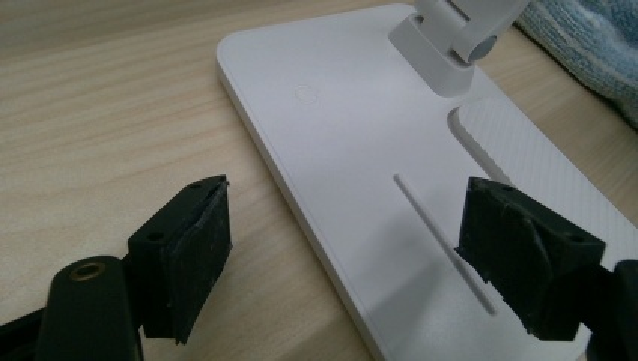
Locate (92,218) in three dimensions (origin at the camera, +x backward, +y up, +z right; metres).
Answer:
(-0.105, -0.012, -0.073)

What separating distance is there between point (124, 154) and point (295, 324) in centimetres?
8.5

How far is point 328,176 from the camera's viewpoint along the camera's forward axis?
11.7cm

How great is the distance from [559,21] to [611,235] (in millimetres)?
163

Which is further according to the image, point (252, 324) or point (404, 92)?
point (404, 92)

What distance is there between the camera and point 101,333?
45 mm

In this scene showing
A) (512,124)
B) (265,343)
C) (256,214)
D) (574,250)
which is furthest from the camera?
(512,124)

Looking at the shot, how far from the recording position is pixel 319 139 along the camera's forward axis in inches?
4.90

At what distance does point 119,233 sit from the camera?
0.104 meters

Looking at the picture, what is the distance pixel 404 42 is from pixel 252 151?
91mm

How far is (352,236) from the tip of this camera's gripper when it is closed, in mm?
12

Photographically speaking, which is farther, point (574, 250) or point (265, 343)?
point (265, 343)

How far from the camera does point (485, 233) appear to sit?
3.02 inches

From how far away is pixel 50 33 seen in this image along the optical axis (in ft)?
0.455

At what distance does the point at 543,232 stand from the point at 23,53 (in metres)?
0.187

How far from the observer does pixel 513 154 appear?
5.30 inches

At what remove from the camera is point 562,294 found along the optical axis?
2.36 inches

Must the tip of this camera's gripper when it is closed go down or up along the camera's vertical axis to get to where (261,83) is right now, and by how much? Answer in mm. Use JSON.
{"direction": "up", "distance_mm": 47}

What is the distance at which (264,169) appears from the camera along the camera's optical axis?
0.128 metres

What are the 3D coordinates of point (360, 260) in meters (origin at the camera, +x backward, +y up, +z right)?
(-0.105, -0.026, 0.013)

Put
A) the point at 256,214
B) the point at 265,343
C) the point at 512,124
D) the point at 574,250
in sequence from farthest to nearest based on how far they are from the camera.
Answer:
the point at 512,124
the point at 256,214
the point at 265,343
the point at 574,250

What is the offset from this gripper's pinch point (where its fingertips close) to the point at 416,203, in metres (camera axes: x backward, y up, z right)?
(-0.005, -0.001, 0.026)

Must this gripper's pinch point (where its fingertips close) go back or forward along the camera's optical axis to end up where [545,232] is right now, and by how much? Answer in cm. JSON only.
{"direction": "back", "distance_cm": 5.2}

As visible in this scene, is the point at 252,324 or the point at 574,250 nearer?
the point at 574,250

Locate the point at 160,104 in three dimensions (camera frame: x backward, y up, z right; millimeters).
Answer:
(-132, 31, -65)

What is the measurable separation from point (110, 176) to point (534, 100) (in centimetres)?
22.3

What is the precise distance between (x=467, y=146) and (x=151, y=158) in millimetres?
125
